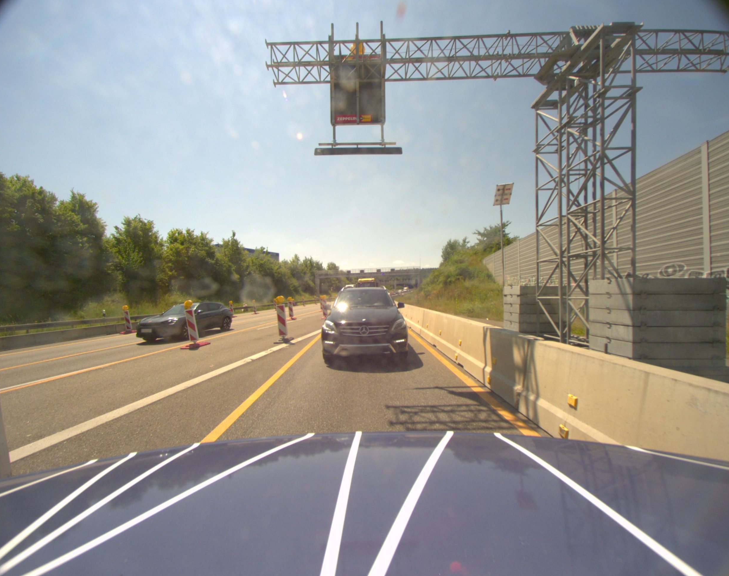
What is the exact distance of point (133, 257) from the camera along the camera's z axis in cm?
2771

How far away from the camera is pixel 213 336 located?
39.3ft

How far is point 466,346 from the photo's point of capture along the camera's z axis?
5.22 metres

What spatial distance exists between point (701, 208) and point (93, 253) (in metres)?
40.3

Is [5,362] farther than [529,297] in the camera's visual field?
Yes

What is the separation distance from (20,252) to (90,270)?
568cm

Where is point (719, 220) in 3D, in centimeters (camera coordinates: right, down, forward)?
(1085, -204, 857)

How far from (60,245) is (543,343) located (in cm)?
3253

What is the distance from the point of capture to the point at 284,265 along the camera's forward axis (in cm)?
7363

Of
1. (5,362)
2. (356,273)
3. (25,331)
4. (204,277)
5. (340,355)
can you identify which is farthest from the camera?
(356,273)

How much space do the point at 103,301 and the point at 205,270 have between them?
15372mm

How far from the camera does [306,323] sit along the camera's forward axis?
1574cm

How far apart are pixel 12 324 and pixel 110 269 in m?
12.2

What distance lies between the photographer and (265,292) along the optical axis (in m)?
50.5

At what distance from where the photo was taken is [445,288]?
31.9 m

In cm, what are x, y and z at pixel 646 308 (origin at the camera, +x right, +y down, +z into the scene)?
(399, 29, 391)

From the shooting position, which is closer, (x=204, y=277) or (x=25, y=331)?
(x=25, y=331)

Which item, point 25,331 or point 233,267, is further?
point 233,267

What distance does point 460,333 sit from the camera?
559 cm

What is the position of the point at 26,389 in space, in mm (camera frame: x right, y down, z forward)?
(-6934, 2082, 5315)

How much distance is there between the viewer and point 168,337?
10.00m

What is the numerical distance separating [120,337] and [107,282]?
17.9 metres

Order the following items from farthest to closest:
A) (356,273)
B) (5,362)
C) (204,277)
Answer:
(356,273) > (204,277) > (5,362)
